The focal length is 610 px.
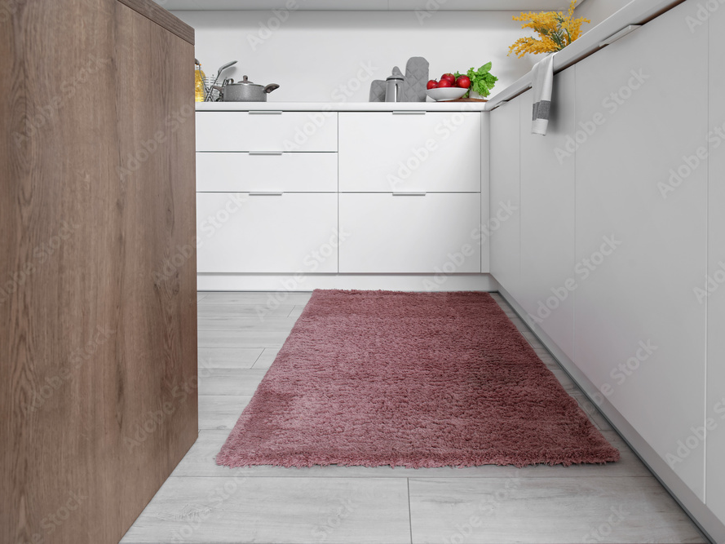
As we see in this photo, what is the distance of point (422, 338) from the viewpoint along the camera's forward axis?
2115 millimetres

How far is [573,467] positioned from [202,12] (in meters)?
3.48

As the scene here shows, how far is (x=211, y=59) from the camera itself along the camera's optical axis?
3709 millimetres

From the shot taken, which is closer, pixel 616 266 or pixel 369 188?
pixel 616 266

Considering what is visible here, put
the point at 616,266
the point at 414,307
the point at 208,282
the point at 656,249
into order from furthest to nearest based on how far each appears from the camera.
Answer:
the point at 208,282 → the point at 414,307 → the point at 616,266 → the point at 656,249

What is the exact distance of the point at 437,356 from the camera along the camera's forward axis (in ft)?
6.24

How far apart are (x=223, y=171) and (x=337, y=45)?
3.83 feet

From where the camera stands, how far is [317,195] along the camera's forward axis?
3.11 metres

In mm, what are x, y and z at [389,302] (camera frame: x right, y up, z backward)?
(122, -140, -2761)

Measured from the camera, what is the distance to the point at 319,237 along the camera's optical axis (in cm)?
312

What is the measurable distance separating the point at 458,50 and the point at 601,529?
10.5 ft

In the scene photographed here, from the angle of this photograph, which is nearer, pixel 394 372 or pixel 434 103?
pixel 394 372

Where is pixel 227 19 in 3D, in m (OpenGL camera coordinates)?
(-0.81, 1.52, -3.69)

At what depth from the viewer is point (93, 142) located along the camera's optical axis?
33.1 inches

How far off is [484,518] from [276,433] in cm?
51

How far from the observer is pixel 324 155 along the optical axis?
121 inches

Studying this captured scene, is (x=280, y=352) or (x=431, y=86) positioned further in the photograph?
(x=431, y=86)

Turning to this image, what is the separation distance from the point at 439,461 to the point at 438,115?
2198 millimetres

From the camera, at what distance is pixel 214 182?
3115mm

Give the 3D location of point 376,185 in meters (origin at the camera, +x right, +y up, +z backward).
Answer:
(0.07, 0.44, -3.09)

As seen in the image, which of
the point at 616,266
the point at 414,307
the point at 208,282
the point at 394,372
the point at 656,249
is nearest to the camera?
the point at 656,249

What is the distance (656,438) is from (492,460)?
0.31 meters

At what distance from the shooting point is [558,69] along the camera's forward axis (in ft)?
5.51
